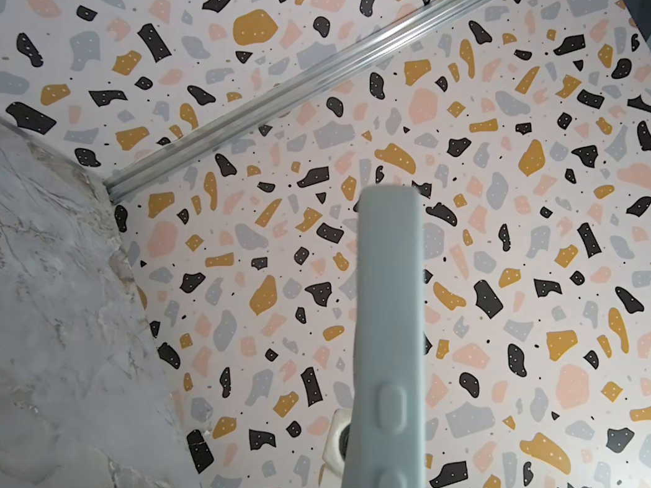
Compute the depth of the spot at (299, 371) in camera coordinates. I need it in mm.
665 millimetres

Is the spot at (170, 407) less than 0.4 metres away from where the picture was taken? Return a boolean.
False

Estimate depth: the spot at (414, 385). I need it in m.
0.064 metres

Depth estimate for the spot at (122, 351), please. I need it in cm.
57.1 centimetres

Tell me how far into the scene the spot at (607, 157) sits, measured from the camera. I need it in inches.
25.7 inches

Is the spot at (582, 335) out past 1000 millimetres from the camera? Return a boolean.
False

